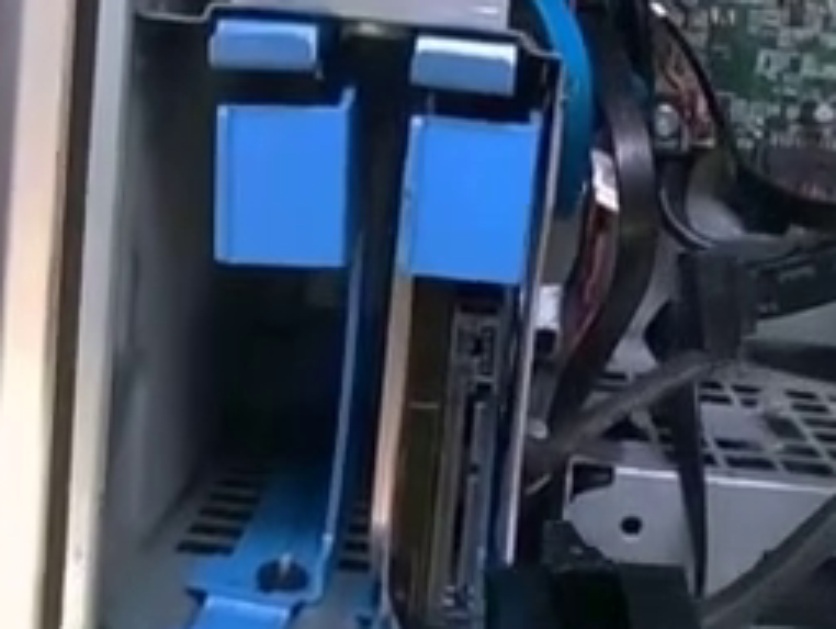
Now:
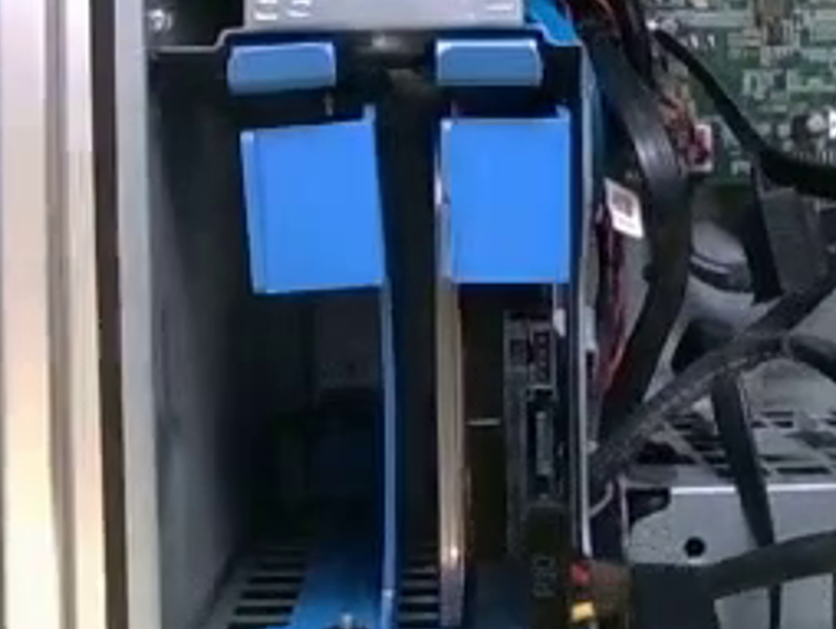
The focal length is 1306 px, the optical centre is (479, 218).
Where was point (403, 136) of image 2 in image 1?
[381, 117]
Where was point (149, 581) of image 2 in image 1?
[88, 520]
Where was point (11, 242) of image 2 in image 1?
[23, 130]
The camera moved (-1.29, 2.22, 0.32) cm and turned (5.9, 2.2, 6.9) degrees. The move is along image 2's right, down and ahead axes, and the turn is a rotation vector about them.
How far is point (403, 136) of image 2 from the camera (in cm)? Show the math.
Match in image 1: (381, 117)
Lens distortion: small
Corrected for the turn = (381, 117) rotated by (-5.9, -2.2, -6.9) degrees = (327, 267)
Parallax in y = 267 - 136 = 131 px
Pixels from centre = 267 - 218 = 49 px
Depth = (focal length * move down - pixels from centre * move ahead) / parallax = (1306 * 2.22 - 49 * 0.32) / 131 = (2899.32 - 15.68) / 131 = 2883.64 / 131 = 22.0 cm
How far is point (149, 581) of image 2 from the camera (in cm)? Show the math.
Match in image 1: (88, 520)
Lens distortion: small
Corrected for the turn = (88, 520) rotated by (-5.9, -2.2, -6.9) degrees = (69, 721)
Parallax in y = 721 - 581 = 140 px
Pixels from centre = 721 - 218 = 503 px
Depth = (focal length * move down - pixels from centre * move ahead) / parallax = (1306 * 2.22 - 503 * 0.32) / 140 = (2899.32 - 160.96) / 140 = 2738.36 / 140 = 19.6 cm
